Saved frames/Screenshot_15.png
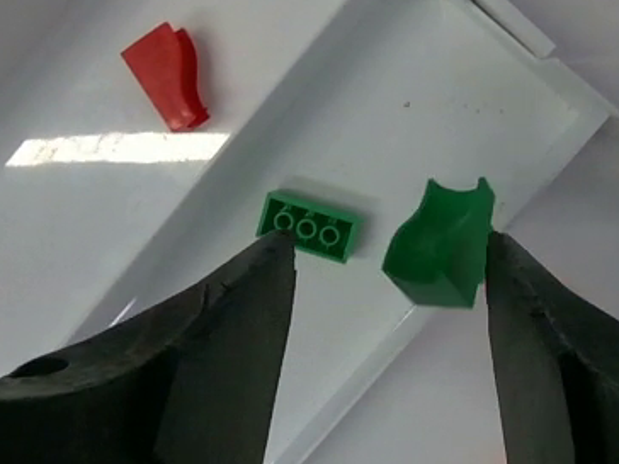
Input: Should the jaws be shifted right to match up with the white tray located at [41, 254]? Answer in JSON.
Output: {"value": false}
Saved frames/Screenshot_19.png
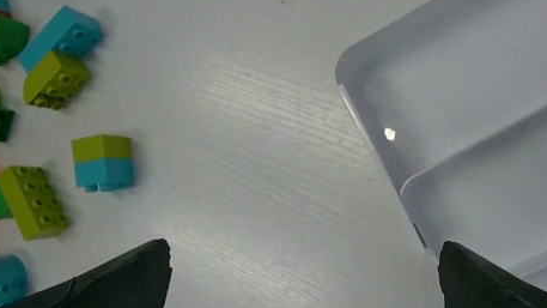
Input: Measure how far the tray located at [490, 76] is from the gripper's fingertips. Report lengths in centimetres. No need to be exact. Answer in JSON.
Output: {"value_cm": 21}
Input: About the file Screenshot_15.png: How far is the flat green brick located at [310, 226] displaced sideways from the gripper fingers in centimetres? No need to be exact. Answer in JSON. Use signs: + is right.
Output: {"right_cm": -3}
